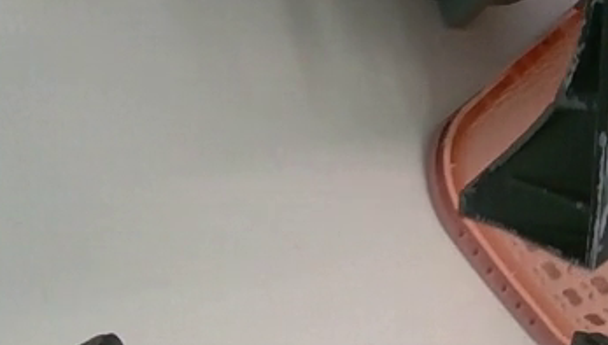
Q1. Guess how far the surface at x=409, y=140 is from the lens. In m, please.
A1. 0.489

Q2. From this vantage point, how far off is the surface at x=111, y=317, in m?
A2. 0.360

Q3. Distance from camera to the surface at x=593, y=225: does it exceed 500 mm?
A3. no

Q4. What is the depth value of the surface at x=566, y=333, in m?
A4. 0.463

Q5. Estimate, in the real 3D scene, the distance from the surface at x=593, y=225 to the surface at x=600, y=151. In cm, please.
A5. 3.0

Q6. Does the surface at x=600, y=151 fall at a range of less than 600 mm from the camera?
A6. yes

